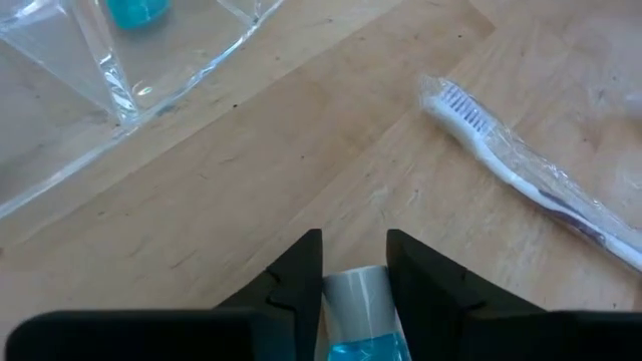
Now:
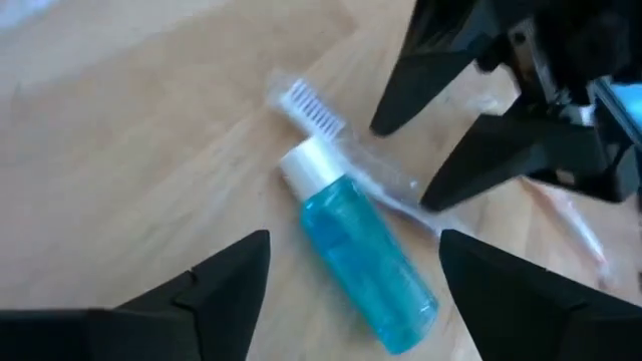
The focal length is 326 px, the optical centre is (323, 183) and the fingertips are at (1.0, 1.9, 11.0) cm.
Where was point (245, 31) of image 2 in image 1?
[391, 42]
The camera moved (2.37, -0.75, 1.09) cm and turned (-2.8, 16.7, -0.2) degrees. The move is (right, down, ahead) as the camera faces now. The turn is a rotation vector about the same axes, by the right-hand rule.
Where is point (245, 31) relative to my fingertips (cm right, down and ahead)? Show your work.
In image 1: (391, 42)
Lens distortion: small
Corrected for the turn = (391, 42) rotated by (2.8, -16.7, 0.2) degrees = (296, 25)
Parallax in x = 296 - 245 = 51 px
Pixels from centre = 296 - 323 = -27 px
Depth = (focal length * move right - pixels from centre * move ahead) / parallax = (326 * 2.37 - (-27) * 1.09) / 51 = (772.62 - (-29.43)) / 51 = 802.05 / 51 = 15.7 cm
Right of the camera = (x - centre x) * depth / focal length = (245 - 323) * 15.7 / 326 = -3.8 cm
Down from the camera = (y - centre y) * depth / focal length = (31 - 183) * 15.7 / 326 = -7.3 cm
Offset = (right, down, depth) - fingertips = (-3.8, -7.3, 15.7) - (1.0, 1.9, 11.0) = (-4.8, -9.2, 4.7) cm
Between the fingers? no
